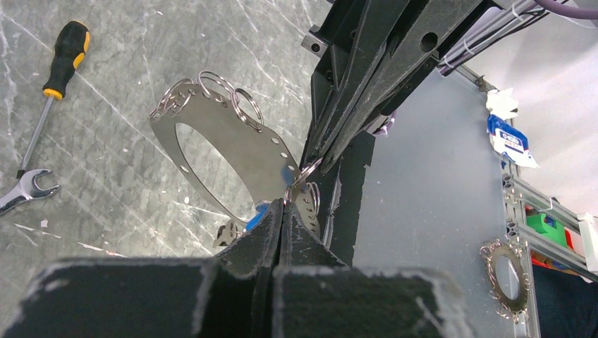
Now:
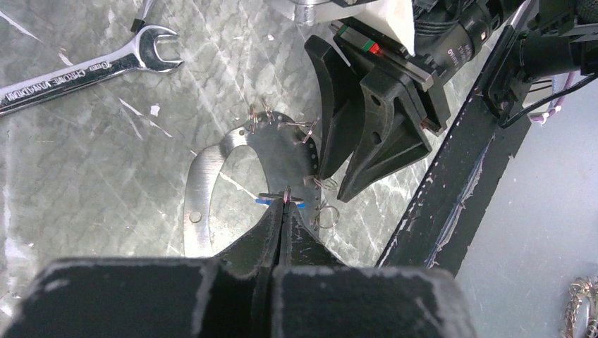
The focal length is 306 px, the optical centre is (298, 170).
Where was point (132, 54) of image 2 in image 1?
[20, 196]
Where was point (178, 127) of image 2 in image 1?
[65, 229]
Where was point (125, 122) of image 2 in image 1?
[22, 238]
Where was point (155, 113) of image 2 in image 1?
[45, 225]
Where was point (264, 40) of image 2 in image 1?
[121, 153]
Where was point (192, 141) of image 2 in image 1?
[79, 235]
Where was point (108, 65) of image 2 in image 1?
[3, 205]
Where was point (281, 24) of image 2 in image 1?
[132, 139]
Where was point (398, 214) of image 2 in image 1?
hidden
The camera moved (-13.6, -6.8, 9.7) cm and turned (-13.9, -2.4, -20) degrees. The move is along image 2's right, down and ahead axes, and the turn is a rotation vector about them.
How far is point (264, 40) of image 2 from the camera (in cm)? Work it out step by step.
Same point in image 1: (121, 153)
Lens distortion: small
Corrected for the turn = (121, 153) rotated by (13.9, 2.4, 20) degrees = (156, 17)
Parallax in x = 156 - 264 = -108 px
Pixels from centre = 156 - 298 = -142 px
Depth = (focal length * move right - pixels from centre * move ahead) / parallax = (306 * (-13.6) - (-142) * 9.7) / (-108) = (-4161.6 - (-1377.4)) / (-108) = -2784.2 / (-108) = 25.8 cm
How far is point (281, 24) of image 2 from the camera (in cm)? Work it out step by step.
Same point in image 1: (132, 139)
Lens distortion: small
Corrected for the turn = (132, 139) rotated by (13.9, 2.4, 20) degrees = (171, 6)
Parallax in x = 171 - 281 = -110 px
Pixels from centre = 171 - 298 = -127 px
Depth = (focal length * move right - pixels from centre * move ahead) / parallax = (306 * (-13.6) - (-127) * 9.7) / (-110) = (-4161.6 - (-1231.9)) / (-110) = -2929.7 / (-110) = 26.6 cm
